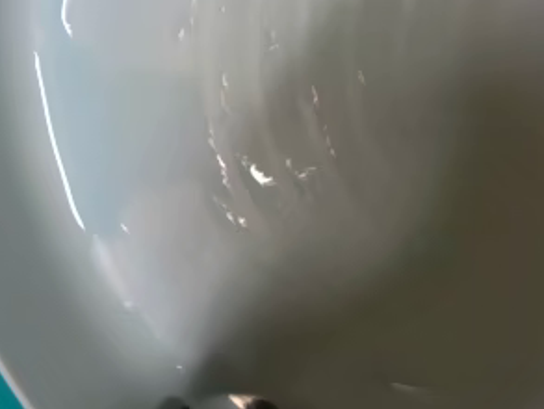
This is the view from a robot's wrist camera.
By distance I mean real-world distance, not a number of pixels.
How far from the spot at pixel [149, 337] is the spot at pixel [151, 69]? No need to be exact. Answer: ~4 centimeters.
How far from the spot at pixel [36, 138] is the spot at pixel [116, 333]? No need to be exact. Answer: ~3 centimeters.
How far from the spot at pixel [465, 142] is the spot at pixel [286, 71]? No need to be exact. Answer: ~3 centimeters.
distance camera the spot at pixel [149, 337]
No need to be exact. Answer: ~10 centimeters.
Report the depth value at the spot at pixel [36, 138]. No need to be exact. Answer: ~9 centimeters.
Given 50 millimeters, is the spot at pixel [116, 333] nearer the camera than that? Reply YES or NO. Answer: NO.
